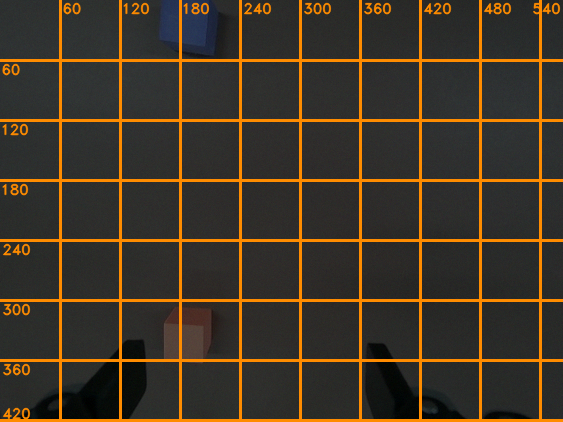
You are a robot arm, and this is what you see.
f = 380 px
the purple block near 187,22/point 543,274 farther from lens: point 543,274
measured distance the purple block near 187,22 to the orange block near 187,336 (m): 0.434
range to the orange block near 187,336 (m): 0.560
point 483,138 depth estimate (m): 0.556
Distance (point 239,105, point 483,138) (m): 0.367
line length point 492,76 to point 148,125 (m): 0.509
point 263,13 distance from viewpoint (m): 0.526
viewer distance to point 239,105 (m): 0.551
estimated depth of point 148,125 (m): 0.557
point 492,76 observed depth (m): 0.539
